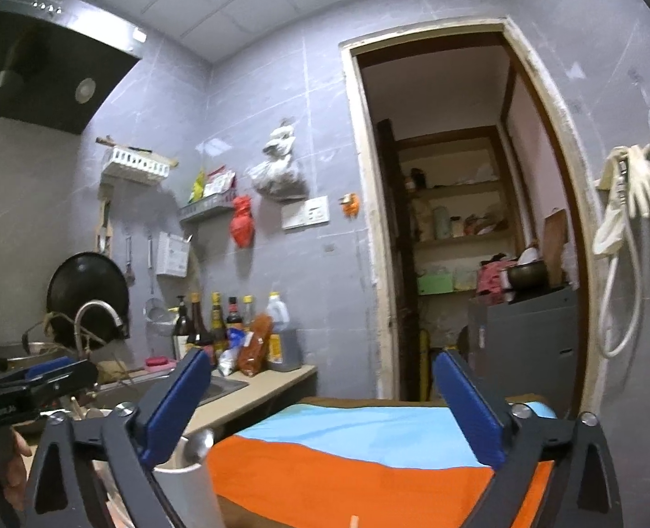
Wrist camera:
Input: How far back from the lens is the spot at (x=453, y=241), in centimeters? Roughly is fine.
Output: 195 cm
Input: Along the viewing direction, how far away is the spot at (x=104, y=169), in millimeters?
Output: 705 mm
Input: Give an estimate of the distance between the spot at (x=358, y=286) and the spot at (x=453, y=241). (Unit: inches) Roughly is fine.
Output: 56 in
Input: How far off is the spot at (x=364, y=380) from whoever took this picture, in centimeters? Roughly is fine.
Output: 82 cm
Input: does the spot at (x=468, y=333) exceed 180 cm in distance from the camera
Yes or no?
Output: No
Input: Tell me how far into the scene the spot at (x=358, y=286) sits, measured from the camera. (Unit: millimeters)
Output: 849 mm
